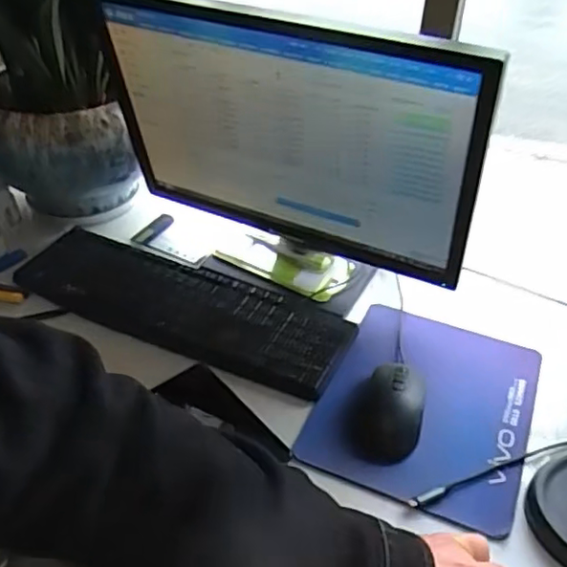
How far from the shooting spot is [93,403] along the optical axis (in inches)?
12.50

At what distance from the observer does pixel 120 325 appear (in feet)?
2.345

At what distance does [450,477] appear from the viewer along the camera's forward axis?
0.569 m

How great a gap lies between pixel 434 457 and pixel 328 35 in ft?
1.322

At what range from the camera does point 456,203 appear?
619 millimetres

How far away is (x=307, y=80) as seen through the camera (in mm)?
587

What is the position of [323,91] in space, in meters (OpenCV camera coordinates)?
(0.038, -0.183, 0.584)

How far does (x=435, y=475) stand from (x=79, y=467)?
0.371 meters

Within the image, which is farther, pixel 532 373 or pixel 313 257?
pixel 313 257

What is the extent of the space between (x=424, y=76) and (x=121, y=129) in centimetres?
43.0

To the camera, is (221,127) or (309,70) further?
(221,127)

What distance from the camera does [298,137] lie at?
2.133 ft

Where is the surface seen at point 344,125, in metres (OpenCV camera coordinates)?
(0.061, -0.156, 0.607)

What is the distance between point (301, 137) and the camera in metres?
0.648

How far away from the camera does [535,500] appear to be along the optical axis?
550 millimetres

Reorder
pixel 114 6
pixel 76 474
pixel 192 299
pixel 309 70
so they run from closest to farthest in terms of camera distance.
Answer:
1. pixel 76 474
2. pixel 309 70
3. pixel 114 6
4. pixel 192 299

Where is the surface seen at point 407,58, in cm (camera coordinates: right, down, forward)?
(10.5, -19.0, 51.7)

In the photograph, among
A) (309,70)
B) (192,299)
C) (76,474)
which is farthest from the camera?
(192,299)

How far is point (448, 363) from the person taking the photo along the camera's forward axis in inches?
27.05

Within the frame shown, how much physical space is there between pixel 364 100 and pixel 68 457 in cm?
41.5

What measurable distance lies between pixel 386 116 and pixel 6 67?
1.886 ft

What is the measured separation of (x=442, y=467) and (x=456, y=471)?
1.4 centimetres
